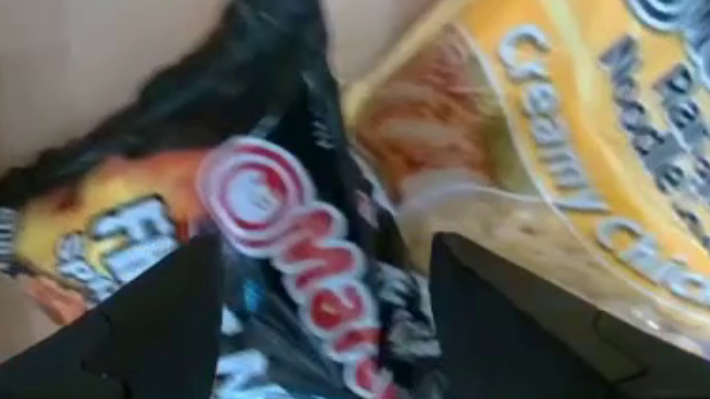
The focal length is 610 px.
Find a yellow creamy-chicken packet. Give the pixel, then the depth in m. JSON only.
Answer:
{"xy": [605, 143], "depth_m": 0.130}

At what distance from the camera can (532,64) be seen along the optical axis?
0.126 m

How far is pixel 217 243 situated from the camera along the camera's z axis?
9.6 cm

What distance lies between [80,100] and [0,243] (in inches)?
1.62

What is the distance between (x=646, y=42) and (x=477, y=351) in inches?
2.96

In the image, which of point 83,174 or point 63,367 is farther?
point 83,174

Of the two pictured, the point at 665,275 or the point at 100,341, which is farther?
the point at 665,275

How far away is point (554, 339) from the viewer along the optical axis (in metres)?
0.072

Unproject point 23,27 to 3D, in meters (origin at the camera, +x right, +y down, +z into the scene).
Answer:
(-0.084, -0.043, 0.142)

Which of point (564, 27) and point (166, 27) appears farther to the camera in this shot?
point (166, 27)

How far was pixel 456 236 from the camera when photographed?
10.8 cm

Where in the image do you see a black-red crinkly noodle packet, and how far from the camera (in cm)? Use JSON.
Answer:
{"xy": [266, 238], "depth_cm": 11.8}

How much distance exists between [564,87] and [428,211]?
0.039 meters

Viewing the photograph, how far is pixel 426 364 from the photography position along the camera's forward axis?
0.132 metres

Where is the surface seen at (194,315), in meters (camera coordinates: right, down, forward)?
(-0.021, 0.015, 0.080)

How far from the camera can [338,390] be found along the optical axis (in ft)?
0.427

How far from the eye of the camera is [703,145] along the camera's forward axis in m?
0.136

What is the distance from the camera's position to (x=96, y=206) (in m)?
0.128

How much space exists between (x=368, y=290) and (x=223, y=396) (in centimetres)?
4.0
